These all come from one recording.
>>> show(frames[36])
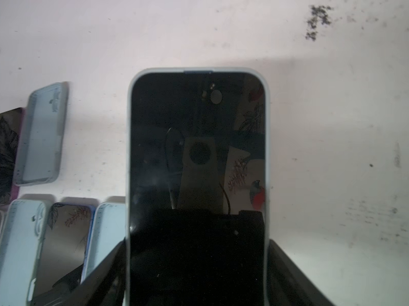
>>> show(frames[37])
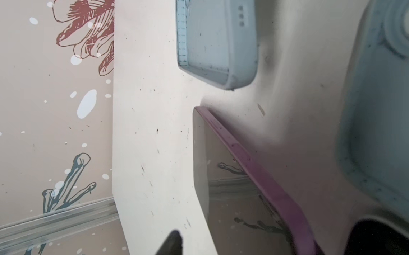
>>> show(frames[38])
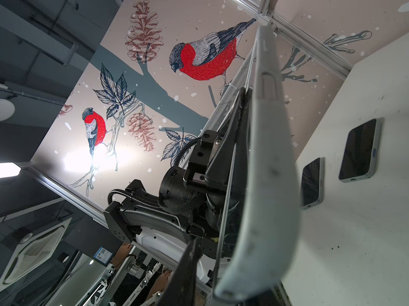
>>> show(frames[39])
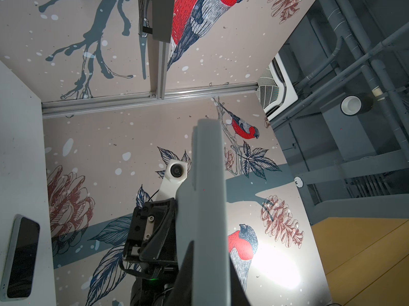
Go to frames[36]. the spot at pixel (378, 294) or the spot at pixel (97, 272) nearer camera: the spot at pixel (97, 272)
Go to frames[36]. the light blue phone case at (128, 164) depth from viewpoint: 0.087 m
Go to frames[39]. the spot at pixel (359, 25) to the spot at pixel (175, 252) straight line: 2.152 m
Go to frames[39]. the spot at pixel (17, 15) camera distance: 0.381 m
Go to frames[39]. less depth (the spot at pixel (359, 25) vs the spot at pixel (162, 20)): the spot at pixel (162, 20)
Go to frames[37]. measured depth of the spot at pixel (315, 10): 0.101 m
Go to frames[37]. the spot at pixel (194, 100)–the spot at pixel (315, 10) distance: 0.133 m
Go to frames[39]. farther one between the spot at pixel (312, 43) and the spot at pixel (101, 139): the spot at pixel (312, 43)
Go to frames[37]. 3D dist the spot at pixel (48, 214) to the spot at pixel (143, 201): 0.350 m
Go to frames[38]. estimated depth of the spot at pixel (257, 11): 0.677 m
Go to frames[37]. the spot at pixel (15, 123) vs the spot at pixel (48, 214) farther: the spot at pixel (48, 214)
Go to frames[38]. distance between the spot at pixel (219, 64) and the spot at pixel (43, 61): 2.957 m
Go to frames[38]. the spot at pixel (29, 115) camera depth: 2.161 m
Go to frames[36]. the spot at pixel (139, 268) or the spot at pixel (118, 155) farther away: the spot at pixel (118, 155)
